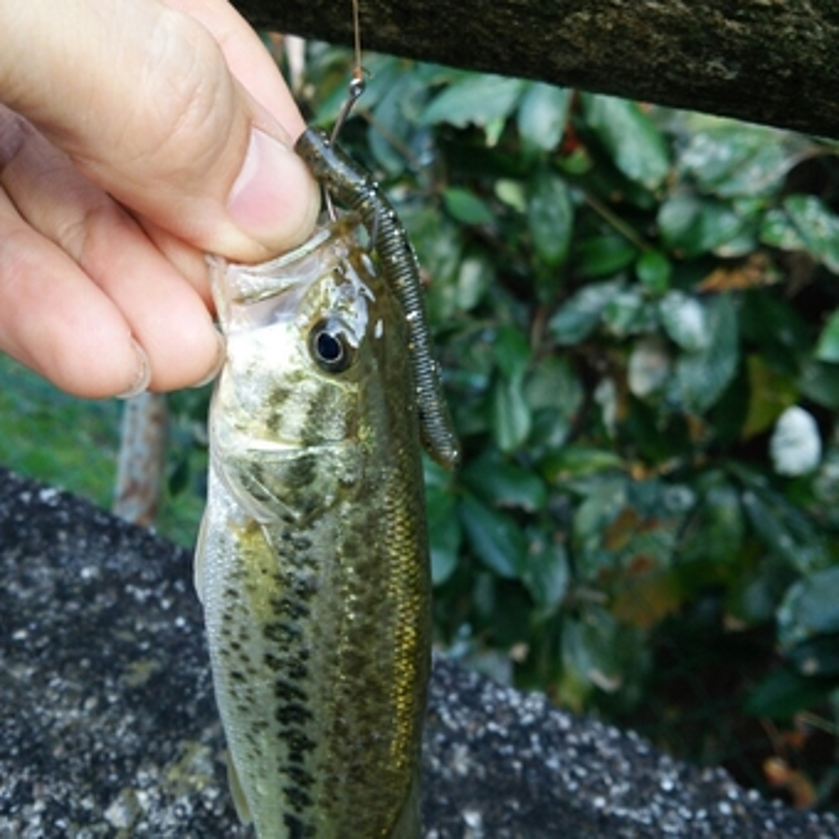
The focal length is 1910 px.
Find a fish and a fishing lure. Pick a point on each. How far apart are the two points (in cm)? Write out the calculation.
Fish: at (322, 598), depth: about 29.6 cm
Fishing lure: at (396, 272), depth: about 29.3 cm
Difference across the image: about 5.1 cm
Depth difference = 29.6 - 29.3 = 0.3 cm
Straight-line distance = sqrt(difference across the image^2 + depth difference^2) = sqrt(5.1^2 + 0.3^2) = 5.1 cm
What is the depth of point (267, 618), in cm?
29.7
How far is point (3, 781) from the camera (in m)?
0.335
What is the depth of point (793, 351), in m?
0.417
